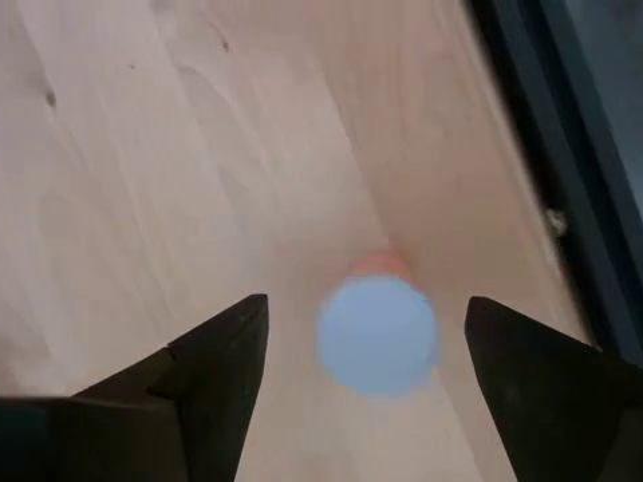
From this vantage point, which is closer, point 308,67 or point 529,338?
point 529,338

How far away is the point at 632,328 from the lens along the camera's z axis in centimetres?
13.6

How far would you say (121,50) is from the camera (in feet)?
0.51

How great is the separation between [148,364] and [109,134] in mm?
117

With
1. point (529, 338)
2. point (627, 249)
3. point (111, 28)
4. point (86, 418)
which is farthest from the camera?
point (111, 28)

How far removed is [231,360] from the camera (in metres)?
0.08

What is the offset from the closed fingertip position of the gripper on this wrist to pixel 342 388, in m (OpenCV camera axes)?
(-0.004, 0.033, 0.045)

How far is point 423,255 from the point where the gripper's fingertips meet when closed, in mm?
48

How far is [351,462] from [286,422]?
0.092 feet

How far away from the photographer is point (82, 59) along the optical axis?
159 mm

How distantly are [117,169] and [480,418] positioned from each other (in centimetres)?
15.8

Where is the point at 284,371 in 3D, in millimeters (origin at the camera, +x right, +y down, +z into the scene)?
(-13, 47, 157)

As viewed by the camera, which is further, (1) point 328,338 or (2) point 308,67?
(2) point 308,67

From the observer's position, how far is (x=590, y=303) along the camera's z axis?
0.462 ft

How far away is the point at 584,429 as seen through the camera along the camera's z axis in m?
0.06

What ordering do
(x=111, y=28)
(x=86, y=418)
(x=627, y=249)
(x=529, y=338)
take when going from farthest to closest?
(x=111, y=28) → (x=627, y=249) → (x=529, y=338) → (x=86, y=418)

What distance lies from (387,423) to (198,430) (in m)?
0.10

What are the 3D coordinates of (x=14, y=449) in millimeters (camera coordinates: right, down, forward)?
(-26, 18, 37)

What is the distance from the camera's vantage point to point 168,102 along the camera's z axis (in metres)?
0.16

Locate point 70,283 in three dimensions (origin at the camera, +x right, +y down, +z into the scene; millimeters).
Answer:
(-96, 16, 166)

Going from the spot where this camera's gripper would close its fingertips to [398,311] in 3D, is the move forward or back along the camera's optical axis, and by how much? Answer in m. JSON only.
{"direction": "back", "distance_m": 0.023}

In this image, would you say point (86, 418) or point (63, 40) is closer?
point (86, 418)

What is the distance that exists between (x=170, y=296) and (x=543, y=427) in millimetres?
129

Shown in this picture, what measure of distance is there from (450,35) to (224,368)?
127mm

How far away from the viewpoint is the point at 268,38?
15.0cm

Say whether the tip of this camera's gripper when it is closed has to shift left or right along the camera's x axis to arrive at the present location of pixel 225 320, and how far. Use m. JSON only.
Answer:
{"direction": "left", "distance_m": 0.032}

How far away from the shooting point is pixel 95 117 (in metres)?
0.16
